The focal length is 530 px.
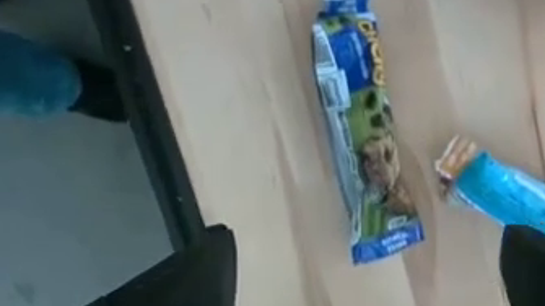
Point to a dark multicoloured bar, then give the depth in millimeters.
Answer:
(365, 152), 245 millimeters

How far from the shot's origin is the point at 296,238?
285mm

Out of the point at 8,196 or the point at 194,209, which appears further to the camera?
the point at 8,196

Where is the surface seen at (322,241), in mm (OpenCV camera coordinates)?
(28, 48, 284)

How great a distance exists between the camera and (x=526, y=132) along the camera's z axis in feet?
0.846

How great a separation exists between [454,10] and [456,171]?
0.080 m

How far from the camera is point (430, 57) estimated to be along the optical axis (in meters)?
0.259

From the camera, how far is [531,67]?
0.827ft

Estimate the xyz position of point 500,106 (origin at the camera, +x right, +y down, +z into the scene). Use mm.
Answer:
(115, -23, 258)

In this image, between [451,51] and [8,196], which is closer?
[451,51]

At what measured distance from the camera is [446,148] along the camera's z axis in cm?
26.5

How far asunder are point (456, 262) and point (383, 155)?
80mm

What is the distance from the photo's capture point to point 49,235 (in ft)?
3.582

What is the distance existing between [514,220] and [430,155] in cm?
5.3

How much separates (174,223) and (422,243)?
13.3 cm

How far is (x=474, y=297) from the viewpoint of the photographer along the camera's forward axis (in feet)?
0.909

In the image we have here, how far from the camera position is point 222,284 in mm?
94

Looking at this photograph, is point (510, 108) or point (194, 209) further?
point (194, 209)
